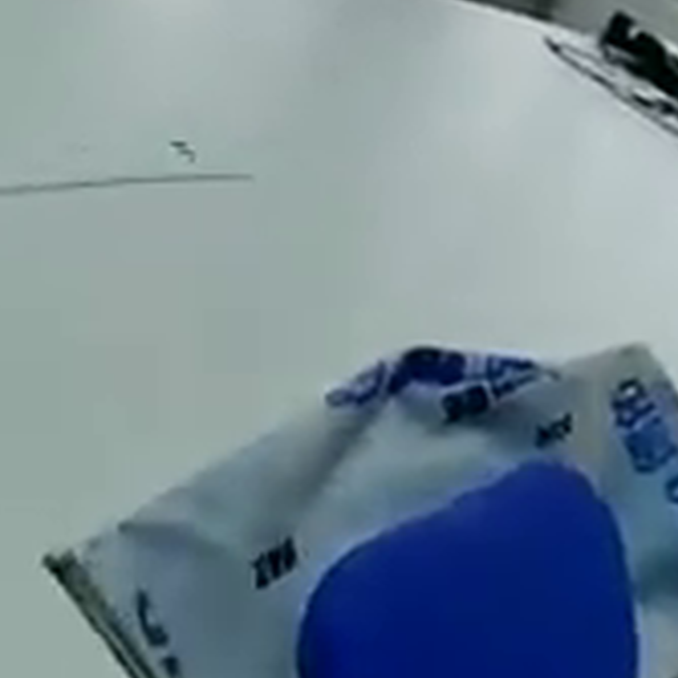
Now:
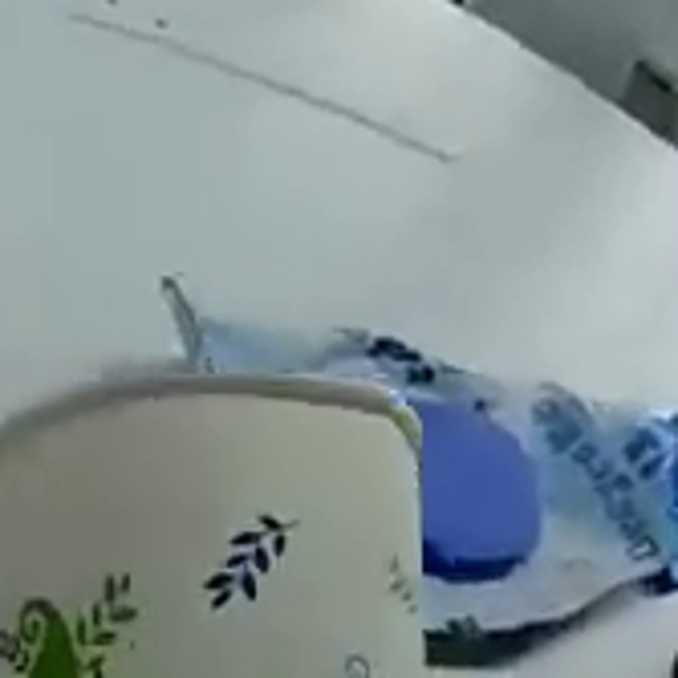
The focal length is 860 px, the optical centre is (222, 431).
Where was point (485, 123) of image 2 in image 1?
[278, 103]
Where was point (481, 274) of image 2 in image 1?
[300, 323]
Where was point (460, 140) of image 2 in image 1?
[253, 144]
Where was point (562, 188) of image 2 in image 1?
[375, 144]
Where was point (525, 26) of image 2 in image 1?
out of view
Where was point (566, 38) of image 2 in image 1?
out of view
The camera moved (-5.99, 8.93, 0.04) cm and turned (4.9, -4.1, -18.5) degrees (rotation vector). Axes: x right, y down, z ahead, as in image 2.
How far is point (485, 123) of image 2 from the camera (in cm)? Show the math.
Match in image 1: (278, 103)
Lens distortion: too large to triangulate
Estimated depth ~ 69.6 cm
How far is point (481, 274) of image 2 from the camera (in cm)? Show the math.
Match in image 1: (300, 323)
Lens distortion: too large to triangulate
Estimated depth ~ 45.8 cm
